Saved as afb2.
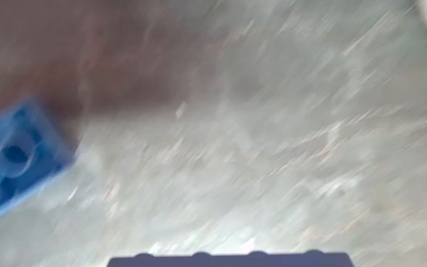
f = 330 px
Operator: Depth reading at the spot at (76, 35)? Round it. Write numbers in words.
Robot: sixteen centimetres
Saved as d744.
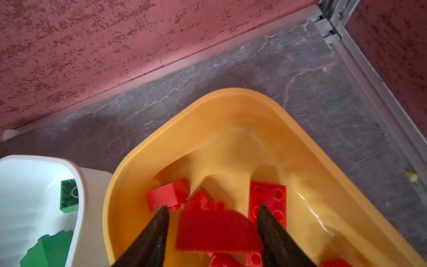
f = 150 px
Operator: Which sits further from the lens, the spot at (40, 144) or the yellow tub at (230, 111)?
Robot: the spot at (40, 144)
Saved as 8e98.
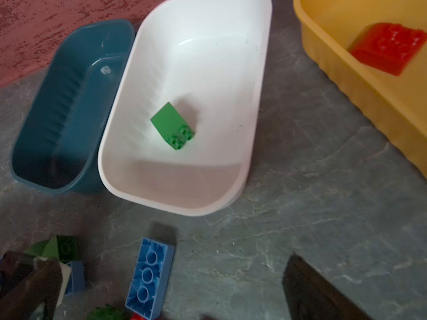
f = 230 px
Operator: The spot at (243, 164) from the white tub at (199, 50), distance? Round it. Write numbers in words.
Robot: twenty centimetres
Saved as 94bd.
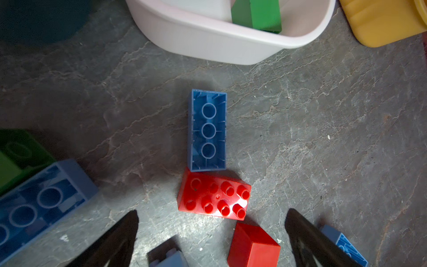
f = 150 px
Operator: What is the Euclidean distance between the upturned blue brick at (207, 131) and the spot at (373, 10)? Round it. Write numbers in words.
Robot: twenty-five centimetres
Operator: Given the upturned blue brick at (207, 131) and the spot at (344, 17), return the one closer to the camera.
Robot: the upturned blue brick at (207, 131)
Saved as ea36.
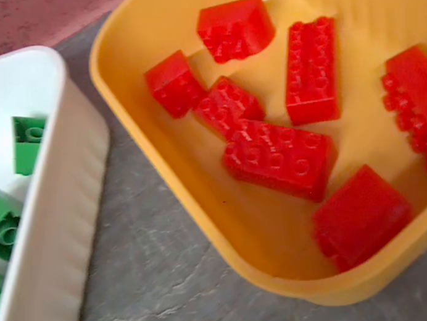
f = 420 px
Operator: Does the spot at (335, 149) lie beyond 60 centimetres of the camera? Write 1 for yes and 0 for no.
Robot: 0
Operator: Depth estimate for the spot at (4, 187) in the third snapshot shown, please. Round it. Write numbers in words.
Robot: thirty-six centimetres
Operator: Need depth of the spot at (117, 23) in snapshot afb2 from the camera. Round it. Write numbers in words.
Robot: sixteen centimetres
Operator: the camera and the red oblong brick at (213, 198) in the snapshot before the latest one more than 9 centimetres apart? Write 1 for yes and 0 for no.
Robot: 1
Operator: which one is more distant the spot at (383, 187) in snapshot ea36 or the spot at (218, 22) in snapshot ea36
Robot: the spot at (218, 22) in snapshot ea36
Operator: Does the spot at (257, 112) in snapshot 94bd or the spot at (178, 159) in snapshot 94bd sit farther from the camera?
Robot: the spot at (257, 112) in snapshot 94bd
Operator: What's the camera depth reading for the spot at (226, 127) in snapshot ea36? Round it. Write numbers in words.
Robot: twenty-seven centimetres
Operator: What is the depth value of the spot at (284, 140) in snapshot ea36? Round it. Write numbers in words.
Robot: twenty-four centimetres
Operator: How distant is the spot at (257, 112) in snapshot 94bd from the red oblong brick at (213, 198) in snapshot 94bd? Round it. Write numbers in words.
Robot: ten centimetres
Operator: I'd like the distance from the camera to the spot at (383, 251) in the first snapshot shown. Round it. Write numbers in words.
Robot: twenty-one centimetres
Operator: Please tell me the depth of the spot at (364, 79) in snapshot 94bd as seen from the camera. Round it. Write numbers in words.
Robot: twenty-two centimetres
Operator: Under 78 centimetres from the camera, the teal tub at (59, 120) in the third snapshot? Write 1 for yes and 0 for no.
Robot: 1
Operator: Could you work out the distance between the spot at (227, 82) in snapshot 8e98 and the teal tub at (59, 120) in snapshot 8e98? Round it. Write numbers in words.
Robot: twenty-eight centimetres
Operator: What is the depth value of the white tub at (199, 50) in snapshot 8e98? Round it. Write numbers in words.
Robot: thirty-two centimetres
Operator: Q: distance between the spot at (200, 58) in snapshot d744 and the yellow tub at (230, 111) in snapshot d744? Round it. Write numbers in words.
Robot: thirteen centimetres
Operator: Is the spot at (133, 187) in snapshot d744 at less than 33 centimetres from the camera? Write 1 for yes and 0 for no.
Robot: 1
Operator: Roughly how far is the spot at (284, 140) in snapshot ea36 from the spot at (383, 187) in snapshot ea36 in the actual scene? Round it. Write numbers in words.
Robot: seven centimetres
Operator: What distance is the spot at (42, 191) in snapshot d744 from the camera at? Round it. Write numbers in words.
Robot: twenty-one centimetres
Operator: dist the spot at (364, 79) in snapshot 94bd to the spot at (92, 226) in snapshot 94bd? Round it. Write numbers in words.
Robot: thirty-seven centimetres
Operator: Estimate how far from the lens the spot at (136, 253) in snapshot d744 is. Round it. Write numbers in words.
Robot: six centimetres
